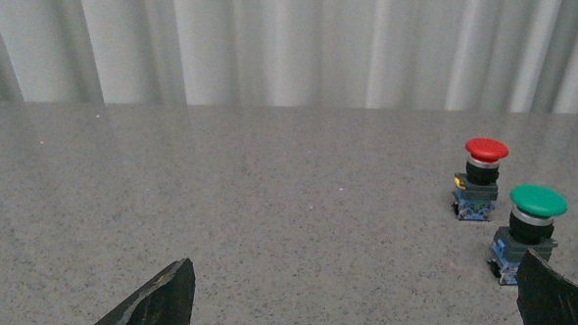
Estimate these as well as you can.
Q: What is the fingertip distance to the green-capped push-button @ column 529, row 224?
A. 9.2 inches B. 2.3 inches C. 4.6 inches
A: A
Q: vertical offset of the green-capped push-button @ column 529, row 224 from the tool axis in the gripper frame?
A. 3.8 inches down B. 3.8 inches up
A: A
